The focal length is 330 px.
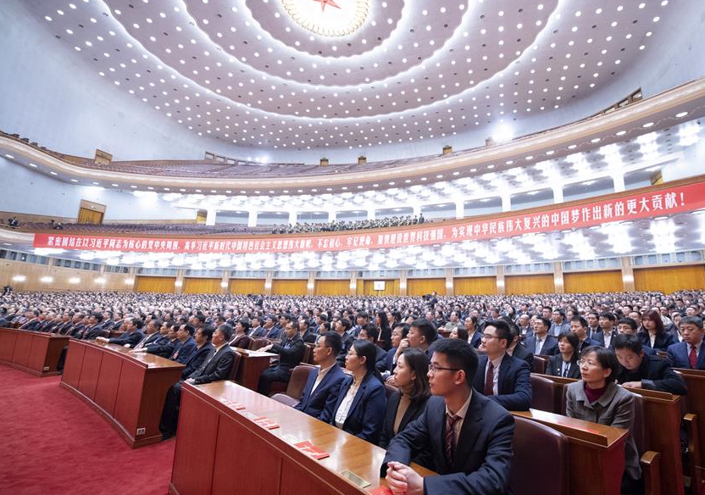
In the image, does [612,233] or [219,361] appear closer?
[219,361]

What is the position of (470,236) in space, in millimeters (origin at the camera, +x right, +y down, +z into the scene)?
(4155, -408, 11448)

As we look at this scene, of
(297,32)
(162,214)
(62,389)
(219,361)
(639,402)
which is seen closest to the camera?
(639,402)

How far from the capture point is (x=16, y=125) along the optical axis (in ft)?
54.0

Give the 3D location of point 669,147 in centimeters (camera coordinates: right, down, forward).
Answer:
(1271, -399, 1277)

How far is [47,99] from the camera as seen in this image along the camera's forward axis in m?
17.8

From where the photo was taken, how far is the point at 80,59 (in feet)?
61.5

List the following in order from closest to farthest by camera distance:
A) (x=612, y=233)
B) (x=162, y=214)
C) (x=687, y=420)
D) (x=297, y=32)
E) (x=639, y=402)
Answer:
1. (x=639, y=402)
2. (x=687, y=420)
3. (x=612, y=233)
4. (x=297, y=32)
5. (x=162, y=214)

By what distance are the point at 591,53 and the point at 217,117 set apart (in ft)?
71.8

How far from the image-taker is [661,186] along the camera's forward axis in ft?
26.6

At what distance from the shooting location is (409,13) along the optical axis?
1414 centimetres

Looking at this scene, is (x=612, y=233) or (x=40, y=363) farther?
(x=612, y=233)

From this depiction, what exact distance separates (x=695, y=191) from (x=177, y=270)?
24780 millimetres

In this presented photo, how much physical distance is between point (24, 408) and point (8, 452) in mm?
1472

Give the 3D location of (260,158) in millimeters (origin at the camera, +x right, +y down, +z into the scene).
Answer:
(-7658, -7447, 27951)

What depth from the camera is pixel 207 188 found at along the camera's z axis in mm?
19789

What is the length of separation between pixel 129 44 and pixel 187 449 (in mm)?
21729

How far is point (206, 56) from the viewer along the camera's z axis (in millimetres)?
17647

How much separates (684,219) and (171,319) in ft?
45.5

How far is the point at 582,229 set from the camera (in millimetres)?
10970

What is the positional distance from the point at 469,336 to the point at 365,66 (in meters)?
17.1

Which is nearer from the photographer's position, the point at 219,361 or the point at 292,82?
the point at 219,361

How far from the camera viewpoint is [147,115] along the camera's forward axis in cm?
2303
